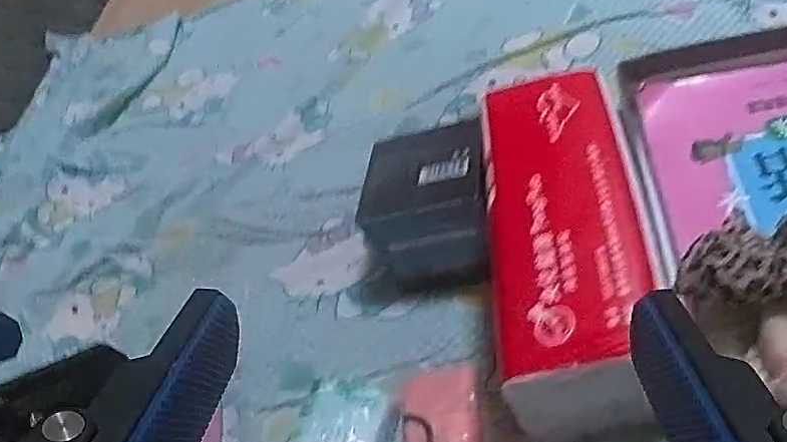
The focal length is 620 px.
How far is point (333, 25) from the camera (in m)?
0.627
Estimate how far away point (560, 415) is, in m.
0.255
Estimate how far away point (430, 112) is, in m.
0.497
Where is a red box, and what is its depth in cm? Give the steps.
Pixel: (570, 268)
Edge pixels: (491, 259), (648, 252)
Apparent span = √((648 − 491)² + (259 − 252)²) = 157 px
Real span ≈ 7.0 cm
Distance from the camera = focal length × real span / apparent span = 620 × 7.0 / 157 = 27.6 cm
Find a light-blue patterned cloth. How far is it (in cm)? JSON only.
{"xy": [175, 154], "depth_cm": 55.5}
